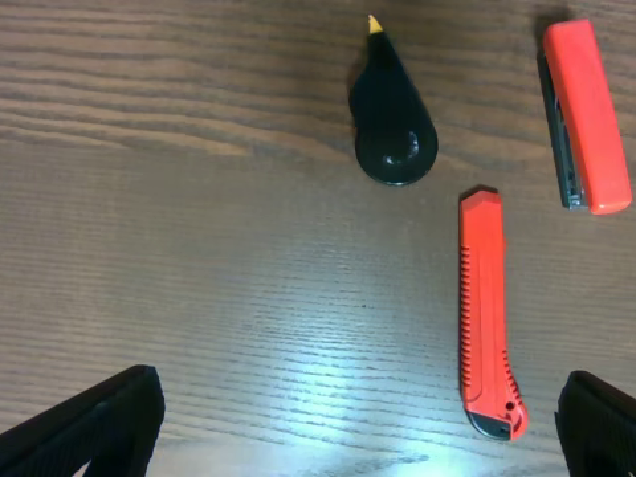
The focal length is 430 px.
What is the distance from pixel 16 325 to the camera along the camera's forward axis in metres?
0.293

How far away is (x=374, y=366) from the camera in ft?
0.875

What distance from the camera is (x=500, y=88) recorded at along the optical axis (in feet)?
0.808

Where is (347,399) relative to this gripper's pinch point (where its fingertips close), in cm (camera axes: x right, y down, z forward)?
(1.1, 6.8, 17.5)

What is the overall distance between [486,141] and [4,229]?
30.5 centimetres

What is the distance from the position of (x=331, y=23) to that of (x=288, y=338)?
0.193 m

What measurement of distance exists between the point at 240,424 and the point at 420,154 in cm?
20.2

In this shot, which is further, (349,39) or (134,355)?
(134,355)

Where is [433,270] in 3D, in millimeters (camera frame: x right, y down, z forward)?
(71, 20, 258)

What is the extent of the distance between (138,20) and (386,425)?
293 millimetres

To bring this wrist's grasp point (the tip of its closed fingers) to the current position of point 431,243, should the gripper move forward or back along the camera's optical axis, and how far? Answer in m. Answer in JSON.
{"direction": "forward", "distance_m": 0.163}

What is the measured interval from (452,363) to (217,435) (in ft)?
0.513

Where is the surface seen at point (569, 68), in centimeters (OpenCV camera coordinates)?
(13.0, -8.8, 21.0)

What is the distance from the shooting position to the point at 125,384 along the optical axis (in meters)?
0.087

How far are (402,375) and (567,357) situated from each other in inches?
4.08

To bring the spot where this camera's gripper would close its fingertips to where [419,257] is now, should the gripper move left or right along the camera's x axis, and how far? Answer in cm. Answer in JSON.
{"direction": "right", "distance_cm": 5.4}

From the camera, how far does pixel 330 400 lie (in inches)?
10.68

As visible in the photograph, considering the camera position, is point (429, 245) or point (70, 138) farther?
point (70, 138)

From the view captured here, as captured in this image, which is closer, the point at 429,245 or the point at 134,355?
the point at 429,245

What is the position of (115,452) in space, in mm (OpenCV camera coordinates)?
(-38, 41, 86)

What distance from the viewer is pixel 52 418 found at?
0.072 m

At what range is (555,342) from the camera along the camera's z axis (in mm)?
253

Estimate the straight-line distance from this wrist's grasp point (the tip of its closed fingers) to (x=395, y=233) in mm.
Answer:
173

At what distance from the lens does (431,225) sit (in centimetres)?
25.7

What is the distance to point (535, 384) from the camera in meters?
0.256
